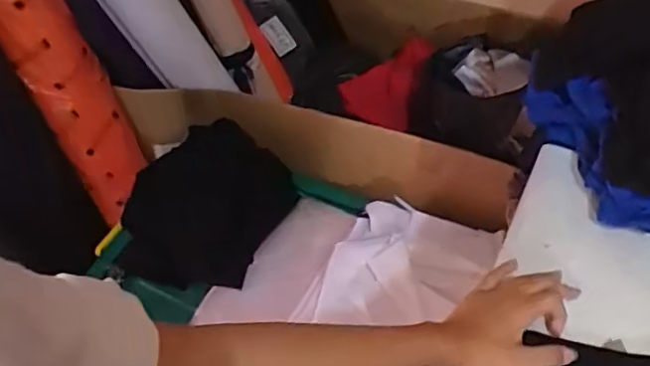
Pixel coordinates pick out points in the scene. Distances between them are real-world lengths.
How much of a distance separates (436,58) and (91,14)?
2.129 feet

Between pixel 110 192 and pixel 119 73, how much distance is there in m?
0.260

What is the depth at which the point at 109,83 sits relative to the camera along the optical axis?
1.131 meters

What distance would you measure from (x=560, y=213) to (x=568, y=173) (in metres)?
0.053

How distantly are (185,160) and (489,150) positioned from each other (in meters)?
0.548

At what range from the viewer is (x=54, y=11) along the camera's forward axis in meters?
1.007

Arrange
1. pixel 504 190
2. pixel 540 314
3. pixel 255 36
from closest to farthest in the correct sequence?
pixel 540 314, pixel 504 190, pixel 255 36

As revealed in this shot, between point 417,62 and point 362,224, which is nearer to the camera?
point 362,224

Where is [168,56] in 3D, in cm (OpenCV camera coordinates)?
(-29.8, -24.1, 109.1)

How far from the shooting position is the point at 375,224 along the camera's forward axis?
0.978 meters

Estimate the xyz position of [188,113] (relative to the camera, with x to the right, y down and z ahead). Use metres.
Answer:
(-0.283, -0.143, 1.188)

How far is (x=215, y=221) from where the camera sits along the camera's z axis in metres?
0.990

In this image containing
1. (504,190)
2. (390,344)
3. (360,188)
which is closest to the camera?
(390,344)

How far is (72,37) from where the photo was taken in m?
1.042

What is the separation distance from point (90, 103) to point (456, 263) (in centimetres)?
74.8

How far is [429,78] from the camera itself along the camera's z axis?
3.744 feet

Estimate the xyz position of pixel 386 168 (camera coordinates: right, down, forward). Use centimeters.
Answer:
(11.5, -2.7, 108.1)

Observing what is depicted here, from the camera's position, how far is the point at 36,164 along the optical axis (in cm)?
109.8

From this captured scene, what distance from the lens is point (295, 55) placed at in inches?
56.12

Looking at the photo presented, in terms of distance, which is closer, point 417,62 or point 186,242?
point 186,242

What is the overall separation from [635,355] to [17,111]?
1049 mm

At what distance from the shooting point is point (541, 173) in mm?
622

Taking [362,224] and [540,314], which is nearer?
[540,314]
